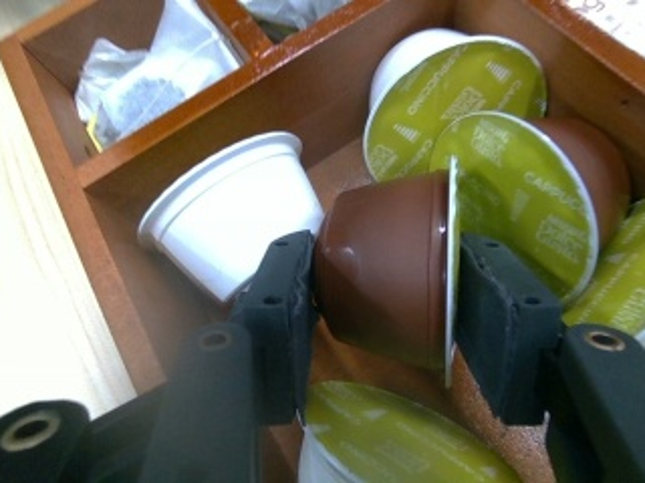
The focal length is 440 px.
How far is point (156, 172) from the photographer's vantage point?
0.395 ft

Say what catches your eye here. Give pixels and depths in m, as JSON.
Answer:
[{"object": "brown coffee capsule", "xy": [385, 268], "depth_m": 0.081}]

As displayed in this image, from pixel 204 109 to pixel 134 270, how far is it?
45 millimetres

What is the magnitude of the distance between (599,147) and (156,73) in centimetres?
13.1

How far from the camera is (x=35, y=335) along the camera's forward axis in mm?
158

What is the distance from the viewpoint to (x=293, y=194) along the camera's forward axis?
11.3 centimetres

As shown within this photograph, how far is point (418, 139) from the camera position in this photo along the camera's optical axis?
0.404ft

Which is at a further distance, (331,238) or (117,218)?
(117,218)

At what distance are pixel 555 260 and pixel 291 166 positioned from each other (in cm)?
6.8

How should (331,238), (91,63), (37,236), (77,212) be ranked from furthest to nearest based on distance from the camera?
1. (37,236)
2. (91,63)
3. (77,212)
4. (331,238)

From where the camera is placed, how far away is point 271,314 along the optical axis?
7.0 centimetres

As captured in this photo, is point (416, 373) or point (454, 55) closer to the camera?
point (454, 55)

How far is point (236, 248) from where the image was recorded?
10.8 cm

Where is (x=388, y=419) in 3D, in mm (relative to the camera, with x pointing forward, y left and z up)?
(100, -15, -41)

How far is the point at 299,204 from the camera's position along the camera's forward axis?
0.113 metres

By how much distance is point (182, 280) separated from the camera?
0.456ft

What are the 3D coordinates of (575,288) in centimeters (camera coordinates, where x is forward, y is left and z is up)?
(9.2, -5.5, -1.0)

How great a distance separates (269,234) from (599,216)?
2.94 inches
